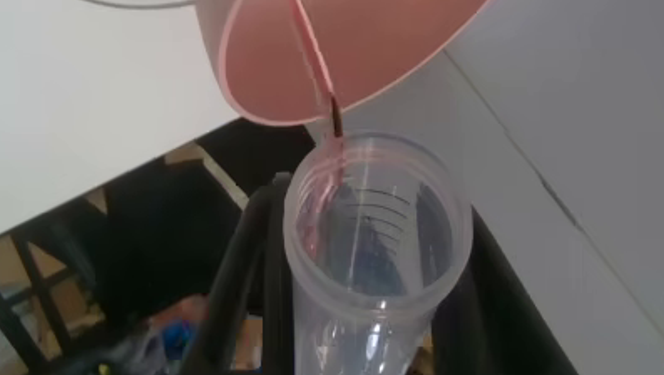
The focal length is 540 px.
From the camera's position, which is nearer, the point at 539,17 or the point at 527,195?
the point at 539,17

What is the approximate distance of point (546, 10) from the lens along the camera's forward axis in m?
0.334

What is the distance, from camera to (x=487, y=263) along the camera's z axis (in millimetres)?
95

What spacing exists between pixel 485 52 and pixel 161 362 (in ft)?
2.107

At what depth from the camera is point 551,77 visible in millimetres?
354

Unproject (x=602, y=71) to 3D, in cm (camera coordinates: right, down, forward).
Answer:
(15.4, -6.5, 31.8)

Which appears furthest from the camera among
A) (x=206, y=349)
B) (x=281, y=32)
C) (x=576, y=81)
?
(x=576, y=81)

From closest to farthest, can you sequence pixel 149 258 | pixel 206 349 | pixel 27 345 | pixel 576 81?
pixel 206 349 → pixel 576 81 → pixel 27 345 → pixel 149 258

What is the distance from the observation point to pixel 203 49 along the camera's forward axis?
0.300 m

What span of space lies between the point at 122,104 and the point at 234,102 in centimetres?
12.1

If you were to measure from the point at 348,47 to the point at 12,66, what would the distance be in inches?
6.16

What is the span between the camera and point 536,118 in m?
0.383

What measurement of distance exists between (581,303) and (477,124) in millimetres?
162

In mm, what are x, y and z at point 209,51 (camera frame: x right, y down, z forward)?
(-43, -47, 191)

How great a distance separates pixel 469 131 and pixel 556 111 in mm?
101

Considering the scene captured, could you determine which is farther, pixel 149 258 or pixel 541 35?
pixel 149 258

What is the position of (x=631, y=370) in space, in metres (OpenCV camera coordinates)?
(0.226, 0.138, 0.407)

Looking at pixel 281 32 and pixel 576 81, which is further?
pixel 576 81

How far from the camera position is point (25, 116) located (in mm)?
264

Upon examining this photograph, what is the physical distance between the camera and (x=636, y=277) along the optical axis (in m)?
0.364

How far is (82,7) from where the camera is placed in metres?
0.232

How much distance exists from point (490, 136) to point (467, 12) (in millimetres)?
178

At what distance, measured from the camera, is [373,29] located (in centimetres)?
28.5
